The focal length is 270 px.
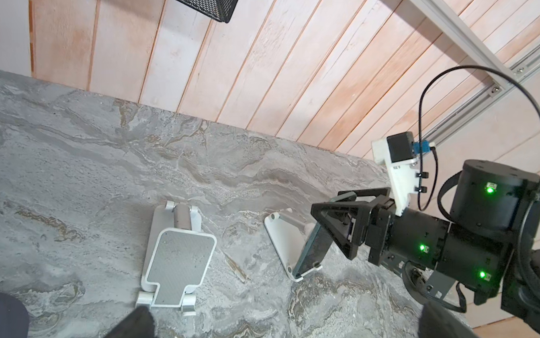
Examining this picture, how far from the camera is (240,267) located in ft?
1.36

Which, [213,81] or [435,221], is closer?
[435,221]

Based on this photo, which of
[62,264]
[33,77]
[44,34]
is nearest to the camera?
[62,264]

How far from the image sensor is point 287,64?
1.656 feet

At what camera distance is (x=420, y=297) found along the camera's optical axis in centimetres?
58.2

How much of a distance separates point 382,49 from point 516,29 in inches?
12.62

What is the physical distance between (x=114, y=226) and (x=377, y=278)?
1.592ft

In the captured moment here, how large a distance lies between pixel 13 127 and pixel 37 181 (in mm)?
82

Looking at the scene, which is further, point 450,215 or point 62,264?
point 62,264

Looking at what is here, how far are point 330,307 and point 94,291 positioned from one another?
0.34m

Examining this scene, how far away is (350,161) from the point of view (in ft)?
2.48

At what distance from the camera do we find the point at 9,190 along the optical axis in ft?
1.07

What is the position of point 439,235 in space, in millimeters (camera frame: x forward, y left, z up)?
(295, -193, -70)

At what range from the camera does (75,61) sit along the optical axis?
41.3cm

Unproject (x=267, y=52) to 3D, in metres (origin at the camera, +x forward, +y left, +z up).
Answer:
(0.476, 0.003, 0.193)

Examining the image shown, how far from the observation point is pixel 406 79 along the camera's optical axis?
1.989 ft

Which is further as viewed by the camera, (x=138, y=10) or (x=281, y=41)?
(x=281, y=41)

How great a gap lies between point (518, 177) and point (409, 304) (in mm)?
416

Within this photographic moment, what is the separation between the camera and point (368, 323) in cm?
47.6

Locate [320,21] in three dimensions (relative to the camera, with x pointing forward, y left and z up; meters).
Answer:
(0.453, -0.087, 0.236)

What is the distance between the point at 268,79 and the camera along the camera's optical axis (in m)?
0.52

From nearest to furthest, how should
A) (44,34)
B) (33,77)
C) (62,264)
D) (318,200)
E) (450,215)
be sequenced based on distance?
(450,215) → (62,264) → (44,34) → (33,77) → (318,200)

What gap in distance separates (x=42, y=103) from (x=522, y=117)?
3.214 feet
